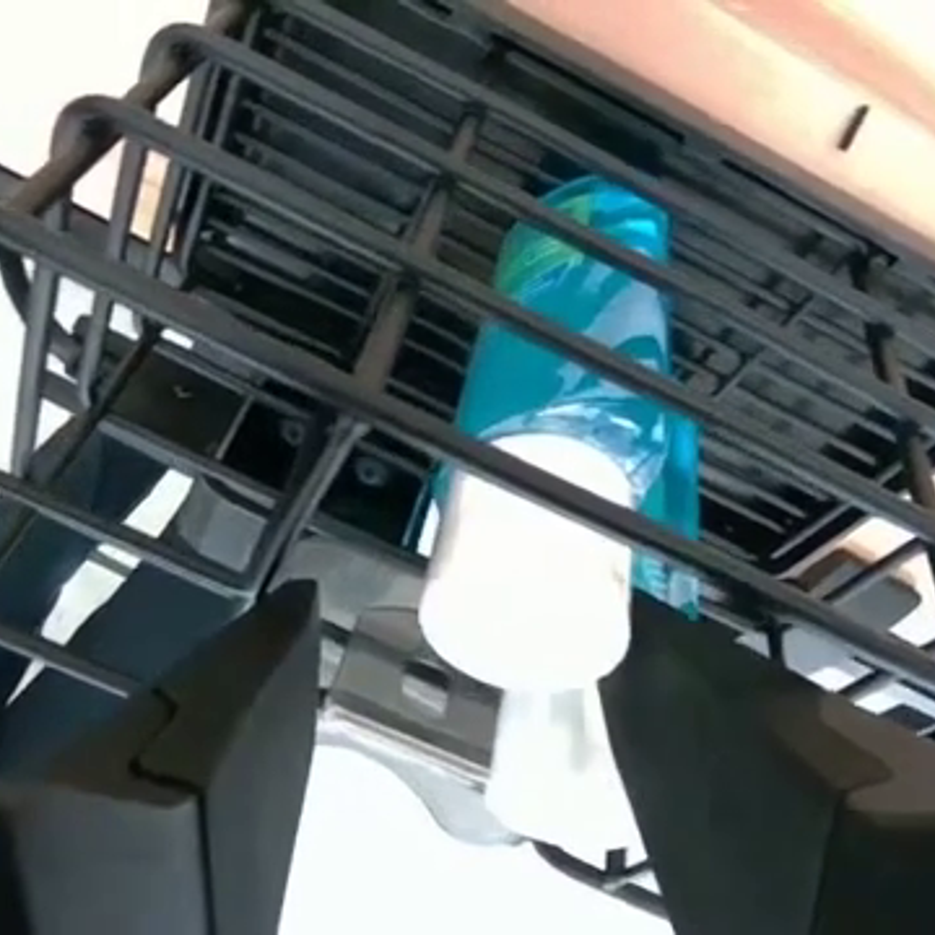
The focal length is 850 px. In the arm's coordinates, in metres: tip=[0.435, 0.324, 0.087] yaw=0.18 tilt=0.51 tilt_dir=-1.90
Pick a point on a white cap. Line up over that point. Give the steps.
White cap: pixel (531, 572)
Going straight down, the gripper lands at: (549, 254)
Offset right in the image ~ 0.007 m (measured parallel to the ground, though from here the point appears left of the landing spot)
Offset up in the image ~ 0.022 m (measured parallel to the ground, though from here the point appears below the landing spot)
Image right, in the arm's axes = (cos(yaw), sin(yaw)) = (cos(0.18), sin(0.18)) = (0.984, 0.179)
Image up, in the arm's axes = (-sin(yaw), cos(yaw)) = (-0.179, 0.984)
Move = offset right * image right + offset up * image up = 0.007 * (0.984, 0.179) + 0.022 * (-0.179, 0.984) = (0.003, 0.023) m
Target = tip + move = (0.435, 0.324) + (0.003, 0.023) = (0.438, 0.347) m
Length of the move = sqrt(0.003**2 + 0.023**2) = 0.023 m
Lined up to begin with (within 0.02 m)? 0.023 >= 0.02, so no
